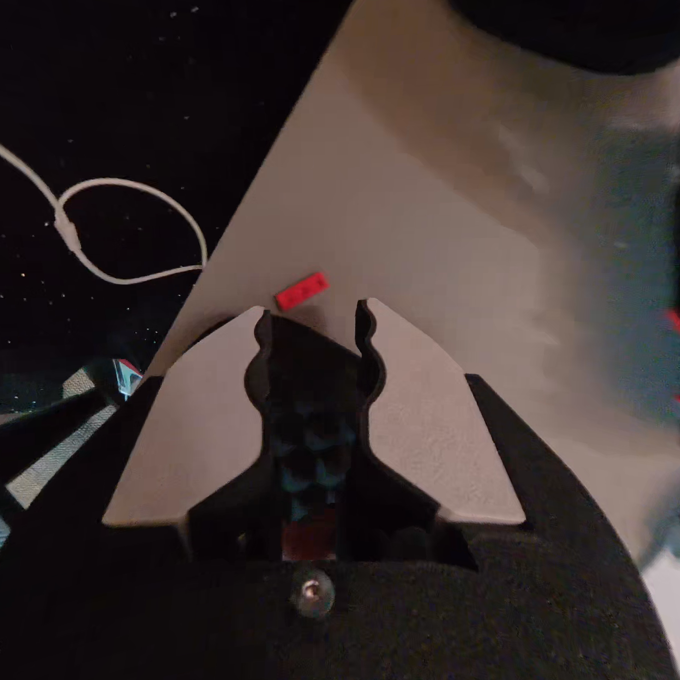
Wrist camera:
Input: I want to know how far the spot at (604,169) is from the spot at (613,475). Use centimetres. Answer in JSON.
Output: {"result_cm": 13.2}
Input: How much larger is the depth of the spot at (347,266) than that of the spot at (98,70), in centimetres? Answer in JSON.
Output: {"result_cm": 6.4}
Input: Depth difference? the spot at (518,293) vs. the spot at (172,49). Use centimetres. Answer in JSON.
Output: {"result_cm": 4.0}
